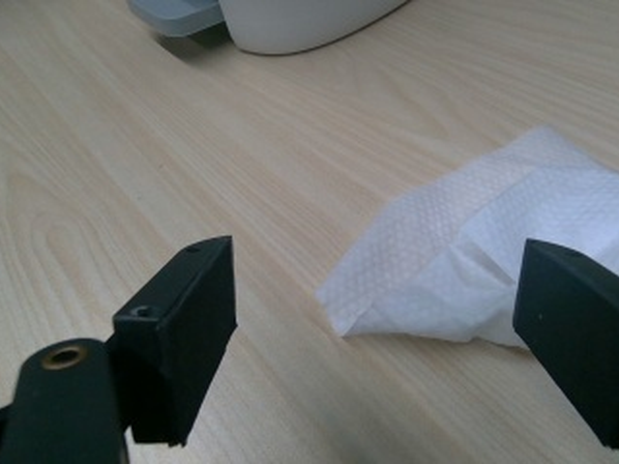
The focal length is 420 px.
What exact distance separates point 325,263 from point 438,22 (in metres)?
0.189

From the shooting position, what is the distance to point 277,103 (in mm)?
232

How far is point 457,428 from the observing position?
0.125 meters

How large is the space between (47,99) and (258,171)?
0.505ft

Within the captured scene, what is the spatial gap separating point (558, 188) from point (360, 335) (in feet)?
0.310

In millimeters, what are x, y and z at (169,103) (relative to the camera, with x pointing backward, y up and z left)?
(-242, 73, 79)

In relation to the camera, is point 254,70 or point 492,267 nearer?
point 492,267

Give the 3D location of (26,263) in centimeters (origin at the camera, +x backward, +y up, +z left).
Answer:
(-18.6, -1.4, 12.1)

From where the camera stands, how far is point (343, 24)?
255mm

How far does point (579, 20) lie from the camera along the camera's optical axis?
0.802 ft

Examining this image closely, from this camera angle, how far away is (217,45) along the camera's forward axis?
27.6 cm

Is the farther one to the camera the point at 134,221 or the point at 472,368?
the point at 134,221

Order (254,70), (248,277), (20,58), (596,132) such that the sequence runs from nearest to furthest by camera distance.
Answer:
(248,277), (596,132), (254,70), (20,58)

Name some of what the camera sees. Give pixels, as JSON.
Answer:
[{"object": "tissue", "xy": [544, 240]}]

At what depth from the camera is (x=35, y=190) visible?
21.3 cm

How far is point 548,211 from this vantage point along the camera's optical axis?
15.0cm

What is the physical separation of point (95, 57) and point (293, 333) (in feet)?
0.794

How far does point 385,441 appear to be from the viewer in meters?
0.126
